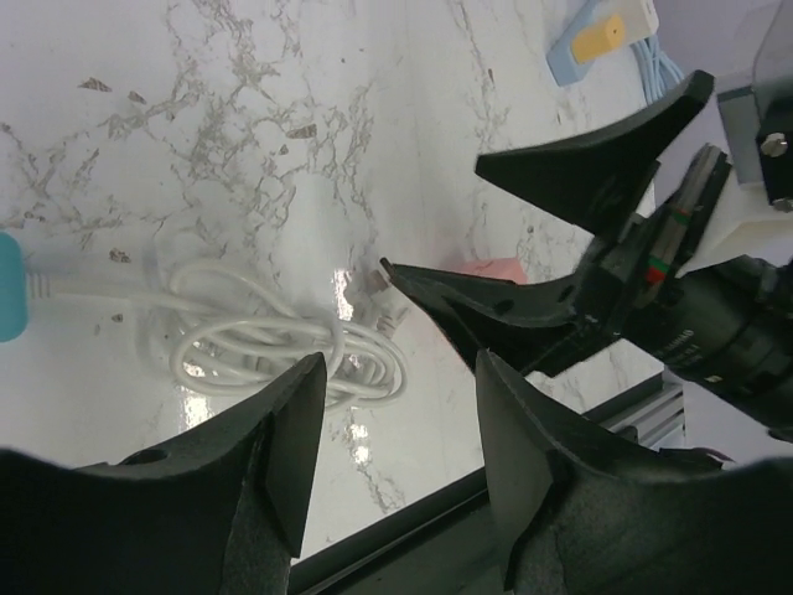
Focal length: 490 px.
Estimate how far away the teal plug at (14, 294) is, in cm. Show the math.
Physical span ≈ 4.3 cm
Endpoints: (14, 239), (14, 337)
Apparent span = 337 - 239 = 98 px
Depth = focal length · physical span / apparent span = 490 · 4.3 / 98 = 21.5 cm
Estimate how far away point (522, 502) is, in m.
0.090
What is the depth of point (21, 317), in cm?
21.1
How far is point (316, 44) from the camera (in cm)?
34.9
